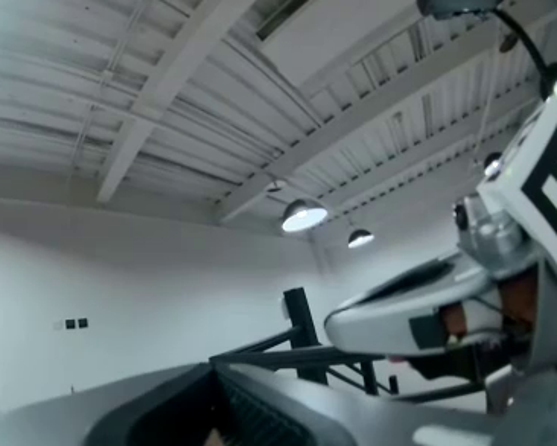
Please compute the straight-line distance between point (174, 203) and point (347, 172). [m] about 2.78 m
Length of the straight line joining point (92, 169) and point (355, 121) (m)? about 2.73 m
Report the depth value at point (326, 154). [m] about 2.64 m
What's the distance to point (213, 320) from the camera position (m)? about 2.58 m
